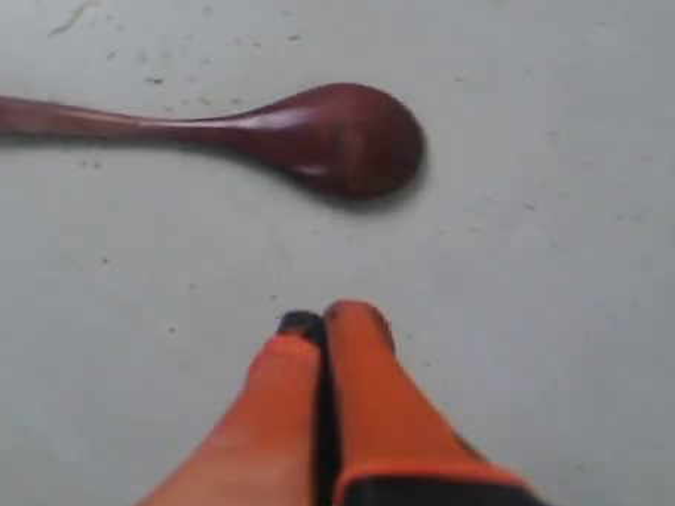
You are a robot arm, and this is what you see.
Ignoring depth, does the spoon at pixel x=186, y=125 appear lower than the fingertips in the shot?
no
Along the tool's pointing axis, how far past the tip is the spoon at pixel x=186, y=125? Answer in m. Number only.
0.148
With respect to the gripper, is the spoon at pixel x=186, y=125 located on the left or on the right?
left
